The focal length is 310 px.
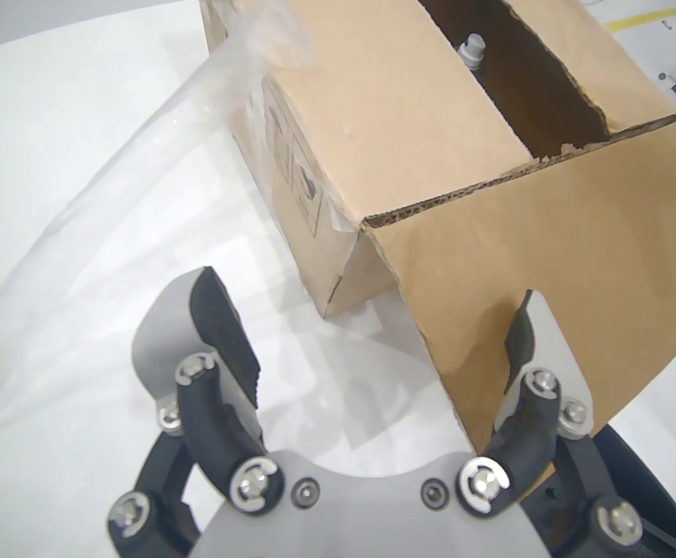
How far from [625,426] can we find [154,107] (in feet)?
3.15

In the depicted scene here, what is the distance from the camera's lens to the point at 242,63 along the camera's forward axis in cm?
14.3

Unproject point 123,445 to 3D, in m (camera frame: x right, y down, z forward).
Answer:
(-0.151, 0.117, 0.222)

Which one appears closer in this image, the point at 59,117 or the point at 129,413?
the point at 129,413

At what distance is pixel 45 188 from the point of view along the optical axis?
10.82 inches

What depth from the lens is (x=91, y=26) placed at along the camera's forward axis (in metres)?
0.34

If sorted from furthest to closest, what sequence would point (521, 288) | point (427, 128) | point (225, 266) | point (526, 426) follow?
1. point (225, 266)
2. point (427, 128)
3. point (521, 288)
4. point (526, 426)

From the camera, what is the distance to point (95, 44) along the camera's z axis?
33.2 cm

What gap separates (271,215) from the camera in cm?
29.0

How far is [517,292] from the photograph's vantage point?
0.390ft

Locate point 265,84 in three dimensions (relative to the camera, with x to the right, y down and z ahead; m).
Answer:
(-0.036, -0.096, 0.151)

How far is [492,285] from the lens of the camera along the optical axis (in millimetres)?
119

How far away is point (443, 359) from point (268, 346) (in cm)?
17.5

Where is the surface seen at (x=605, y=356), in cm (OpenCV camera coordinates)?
(12.3, 3.6, 12.6)

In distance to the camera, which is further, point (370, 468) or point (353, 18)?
point (370, 468)

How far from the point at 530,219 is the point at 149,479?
170 millimetres

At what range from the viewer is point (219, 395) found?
7.5cm

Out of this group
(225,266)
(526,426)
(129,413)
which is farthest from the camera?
(225,266)

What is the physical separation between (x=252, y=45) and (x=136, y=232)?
0.655ft

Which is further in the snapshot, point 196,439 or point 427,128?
point 427,128

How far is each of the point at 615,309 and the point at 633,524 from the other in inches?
4.63

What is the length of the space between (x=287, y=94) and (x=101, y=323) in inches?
8.85

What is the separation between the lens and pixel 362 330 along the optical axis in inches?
10.70
